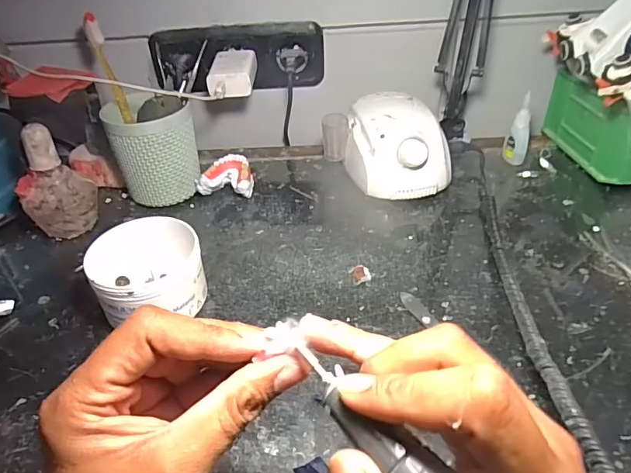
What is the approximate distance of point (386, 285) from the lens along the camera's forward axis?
424 millimetres

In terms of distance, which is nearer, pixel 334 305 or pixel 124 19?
pixel 334 305

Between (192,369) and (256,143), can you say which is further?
(256,143)

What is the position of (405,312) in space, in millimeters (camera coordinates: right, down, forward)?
(76, 65, 396)

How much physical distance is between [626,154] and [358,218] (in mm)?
286

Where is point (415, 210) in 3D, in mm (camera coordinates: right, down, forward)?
(109, -29, 513)

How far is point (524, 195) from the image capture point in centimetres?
53.4

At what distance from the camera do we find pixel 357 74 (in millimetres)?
612

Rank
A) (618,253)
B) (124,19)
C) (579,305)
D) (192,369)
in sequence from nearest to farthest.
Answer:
(192,369), (579,305), (618,253), (124,19)

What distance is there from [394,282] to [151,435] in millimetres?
287

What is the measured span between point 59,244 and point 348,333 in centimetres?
40.3

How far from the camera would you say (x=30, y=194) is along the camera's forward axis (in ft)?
1.487

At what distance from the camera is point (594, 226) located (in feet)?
1.578

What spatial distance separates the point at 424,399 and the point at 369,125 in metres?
0.419

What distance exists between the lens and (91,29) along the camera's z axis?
49.4 cm

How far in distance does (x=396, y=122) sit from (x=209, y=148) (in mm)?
276

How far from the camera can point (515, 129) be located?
0.565 meters

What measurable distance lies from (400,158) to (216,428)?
0.386m

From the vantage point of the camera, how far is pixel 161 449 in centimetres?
17.2

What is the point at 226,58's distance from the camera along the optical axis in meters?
0.563

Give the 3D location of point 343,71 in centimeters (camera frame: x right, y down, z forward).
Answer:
(3.6, -21.7, 60.9)

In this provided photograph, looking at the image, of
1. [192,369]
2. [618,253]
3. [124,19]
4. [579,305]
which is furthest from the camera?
[124,19]
